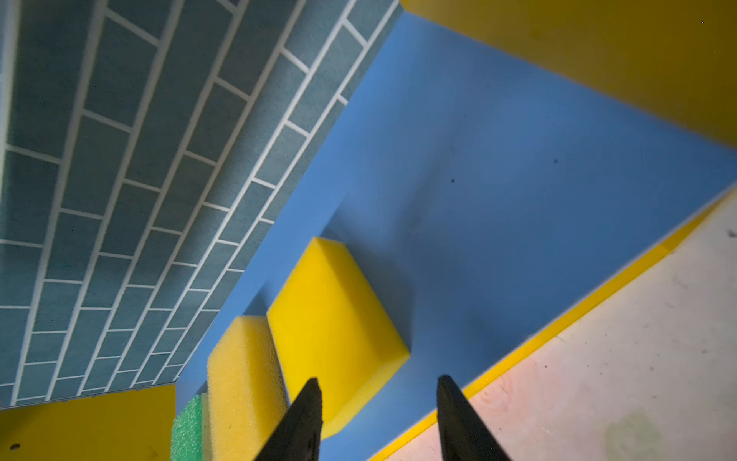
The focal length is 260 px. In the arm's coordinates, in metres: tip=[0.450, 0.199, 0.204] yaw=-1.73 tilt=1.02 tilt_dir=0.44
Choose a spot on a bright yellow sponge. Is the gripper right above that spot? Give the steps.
Bright yellow sponge: at (335, 331)
Going straight down, the gripper lands at: (430, 375)
Gap right in the image ≈ -0.036 m
Gap up in the image ≈ 0.018 m
Image right, in the arm's axes = (cos(yaw), sin(yaw)) = (cos(-1.73), sin(-1.73)) = (-0.159, -0.987)
Image up, in the arm's axes = (-sin(yaw), cos(yaw)) = (0.987, -0.159)
Move = gap right · image right + gap up · image up = -0.036 · (-0.159, -0.987) + 0.018 · (0.987, -0.159) = (0.023, 0.033) m
Goal = tip + move = (0.450, 0.199) + (0.023, 0.033) = (0.473, 0.232) m
Distance to move = √(0.023² + 0.033²) = 0.040 m
Lined up (within 0.02 m)? 0.040 ≥ 0.02, so no
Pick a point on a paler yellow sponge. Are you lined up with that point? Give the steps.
Paler yellow sponge: at (243, 371)
Going straight down, the gripper lands at: (430, 375)
Gap right in the image ≈ -0.139 m
Gap up in the image ≈ -0.006 m
Image right, in the arm's axes = (cos(yaw), sin(yaw)) = (cos(-1.73), sin(-1.73)) = (-0.159, -0.987)
Image up, in the arm's axes = (-sin(yaw), cos(yaw)) = (0.987, -0.159)
Move = gap right · image right + gap up · image up = -0.139 · (-0.159, -0.987) + (-0.006) · (0.987, -0.159) = (0.016, 0.138) m
Goal = tip + move = (0.450, 0.199) + (0.016, 0.138) = (0.466, 0.337) m
Distance to move = √(0.016² + 0.138²) = 0.139 m
Lined up (within 0.02 m)? 0.139 ≥ 0.02, so no
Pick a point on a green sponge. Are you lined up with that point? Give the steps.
Green sponge: at (189, 431)
Going straight down, the gripper lands at: (430, 375)
Gap right in the image ≈ -0.263 m
Gap up in the image ≈ -0.067 m
Image right, in the arm's axes = (cos(yaw), sin(yaw)) = (cos(-1.73), sin(-1.73)) = (-0.159, -0.987)
Image up, in the arm's axes = (-sin(yaw), cos(yaw)) = (0.987, -0.159)
Move = gap right · image right + gap up · image up = -0.263 · (-0.159, -0.987) + (-0.067) · (0.987, -0.159) = (-0.024, 0.270) m
Goal = tip + move = (0.450, 0.199) + (-0.024, 0.270) = (0.426, 0.469) m
Distance to move = √((-0.024)² + 0.270²) = 0.271 m
Lined up (within 0.02 m)? 0.271 ≥ 0.02, so no
